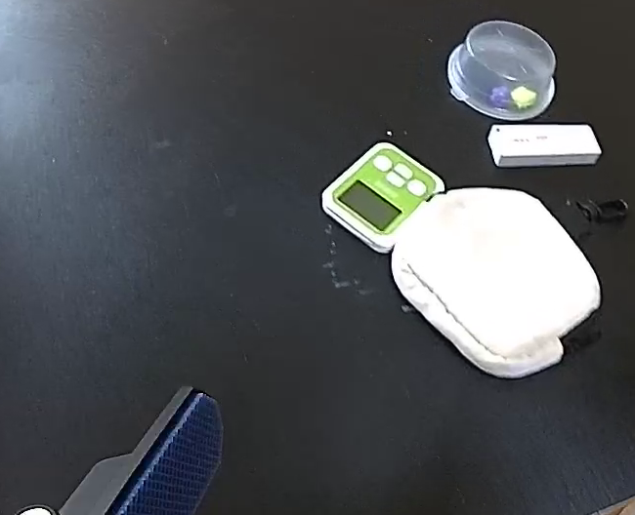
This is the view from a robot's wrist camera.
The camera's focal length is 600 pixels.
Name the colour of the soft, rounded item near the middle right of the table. The soft, rounded item is white.
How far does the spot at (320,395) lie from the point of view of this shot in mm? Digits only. 226
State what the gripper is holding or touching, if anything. The gripper doesn't appear to be holding or touching anything.
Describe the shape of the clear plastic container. Short and round, like a cylinder
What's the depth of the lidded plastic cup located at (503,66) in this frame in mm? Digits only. 285
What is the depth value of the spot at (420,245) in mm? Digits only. 238
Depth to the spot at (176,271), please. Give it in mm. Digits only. 251
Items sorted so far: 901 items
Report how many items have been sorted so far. So far, 901 items have been sorted.
